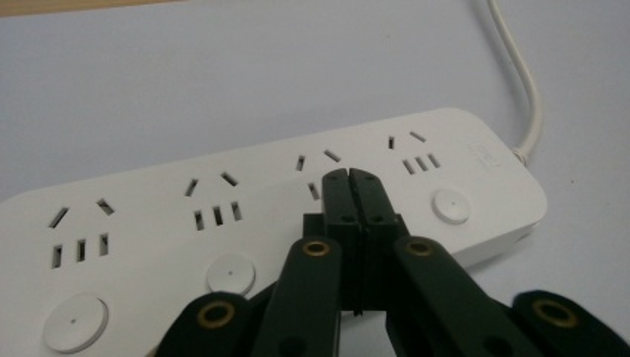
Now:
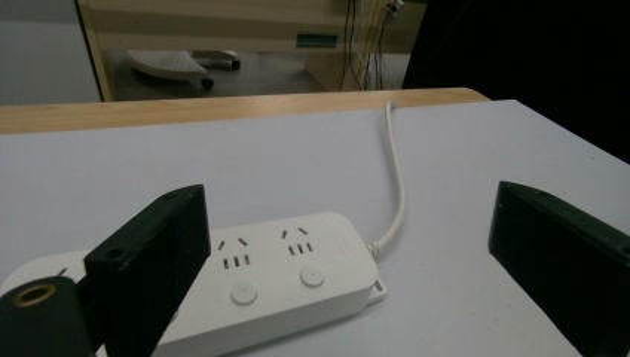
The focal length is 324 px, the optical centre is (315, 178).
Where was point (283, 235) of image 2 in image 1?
[389, 144]
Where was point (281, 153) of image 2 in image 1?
[345, 35]
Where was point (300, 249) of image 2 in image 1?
[421, 164]
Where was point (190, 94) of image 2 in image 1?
out of view
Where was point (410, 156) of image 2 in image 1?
[519, 34]
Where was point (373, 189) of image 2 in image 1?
[480, 79]
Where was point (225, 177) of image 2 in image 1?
[275, 69]
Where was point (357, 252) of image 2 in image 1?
[507, 165]
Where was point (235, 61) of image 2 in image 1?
out of view
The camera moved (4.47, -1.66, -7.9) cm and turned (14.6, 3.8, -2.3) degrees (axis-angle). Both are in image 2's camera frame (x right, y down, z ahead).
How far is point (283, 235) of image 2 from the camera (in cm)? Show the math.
In image 1: (389, 144)
Lens distortion: small
Without the rotation = (389, 144) rotated by (-14.6, -3.8, 2.3) degrees = (367, 230)
Shift in x = 367 - 283 = 84 px
Pixels from centre = 367 - 315 = 52 px
Depth = (focal length × move right - pixels from centre × move ahead) / shift = (324 × 4.47 - 52 × (-7.9)) / 84 = (1448.28 - (-410.8)) / 84 = 1859.08 / 84 = 22.1 cm
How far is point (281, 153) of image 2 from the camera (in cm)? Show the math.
In image 1: (345, 35)
Lens distortion: small
Without the rotation = (345, 35) rotated by (-14.6, -3.8, 2.3) degrees = (326, 127)
Shift in x = 326 - 281 = 45 px
Pixels from centre = 326 - 315 = 11 px
Depth = (focal length × move right - pixels from centre × move ahead) / shift = (324 × 4.47 - 11 × (-7.9)) / 45 = (1448.28 - (-86.9)) / 45 = 1535.18 / 45 = 34.1 cm
